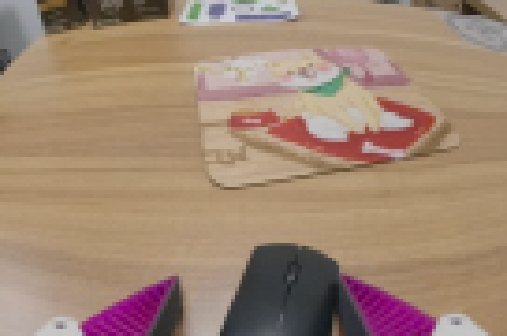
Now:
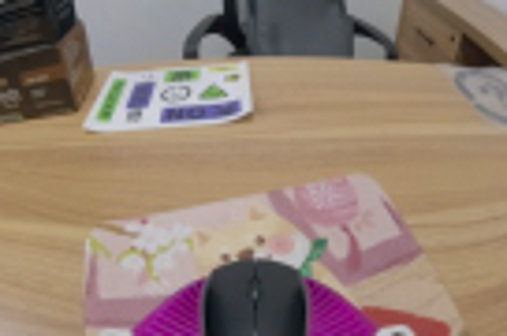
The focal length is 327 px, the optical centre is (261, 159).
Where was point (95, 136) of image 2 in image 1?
[187, 26]
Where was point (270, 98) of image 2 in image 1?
[310, 13]
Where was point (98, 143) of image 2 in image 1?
[191, 29]
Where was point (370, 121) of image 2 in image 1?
[378, 28]
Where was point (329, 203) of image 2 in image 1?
[351, 56]
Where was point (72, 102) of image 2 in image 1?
[165, 10]
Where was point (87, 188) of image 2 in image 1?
[189, 47]
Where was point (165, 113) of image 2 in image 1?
[237, 17]
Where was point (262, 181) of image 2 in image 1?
[308, 45]
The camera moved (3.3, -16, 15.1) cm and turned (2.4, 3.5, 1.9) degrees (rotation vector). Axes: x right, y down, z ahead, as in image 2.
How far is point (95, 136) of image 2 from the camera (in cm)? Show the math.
Same point in image 1: (187, 26)
Lens distortion: too large to triangulate
Depth by eye ~ 33.2 cm
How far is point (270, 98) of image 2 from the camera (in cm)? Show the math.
Same point in image 1: (310, 13)
Lens distortion: too large to triangulate
Depth by eye ~ 38.8 cm
